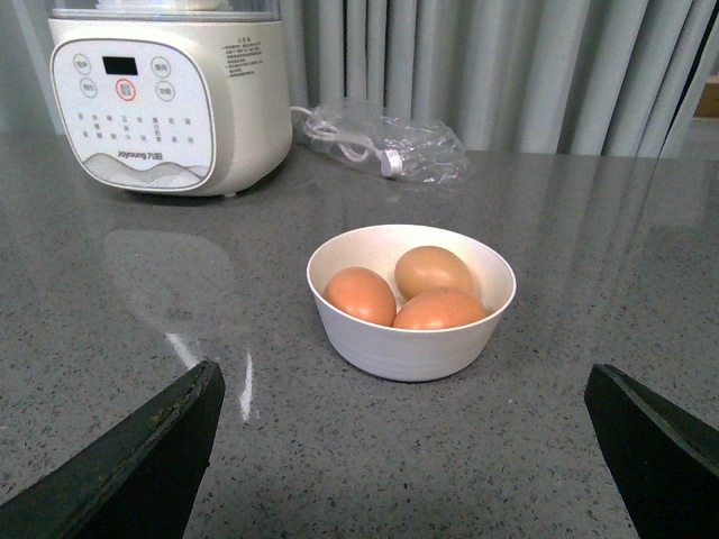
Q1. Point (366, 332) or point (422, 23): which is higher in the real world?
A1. It's point (422, 23).

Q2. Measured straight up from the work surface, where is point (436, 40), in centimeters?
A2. Its height is 14.6 cm.

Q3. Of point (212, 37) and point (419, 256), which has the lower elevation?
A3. Point (419, 256) is lower.

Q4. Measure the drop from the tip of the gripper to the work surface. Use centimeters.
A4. I'd estimate 10.7 cm.

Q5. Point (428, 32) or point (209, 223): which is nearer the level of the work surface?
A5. It's point (209, 223).

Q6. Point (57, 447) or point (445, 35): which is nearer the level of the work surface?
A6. It's point (57, 447).

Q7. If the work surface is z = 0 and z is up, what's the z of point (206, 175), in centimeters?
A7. Its height is 4.1 cm.

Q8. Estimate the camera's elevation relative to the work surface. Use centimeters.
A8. The camera is at 17.8 cm.

